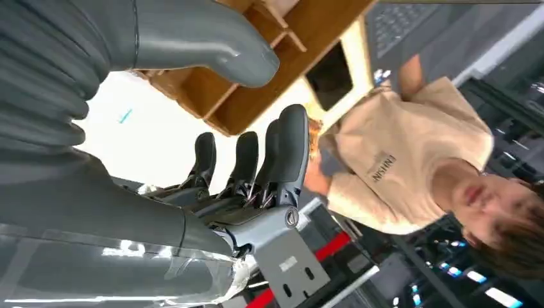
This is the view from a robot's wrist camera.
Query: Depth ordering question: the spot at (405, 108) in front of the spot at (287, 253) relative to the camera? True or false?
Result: True.
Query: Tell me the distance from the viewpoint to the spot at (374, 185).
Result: 82.9 cm.
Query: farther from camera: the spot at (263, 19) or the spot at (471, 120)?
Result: The spot at (471, 120).
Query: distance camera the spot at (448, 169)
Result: 71.9 cm.
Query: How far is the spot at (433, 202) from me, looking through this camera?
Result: 74.3 cm.
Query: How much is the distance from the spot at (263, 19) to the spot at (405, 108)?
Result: 72.9 cm.
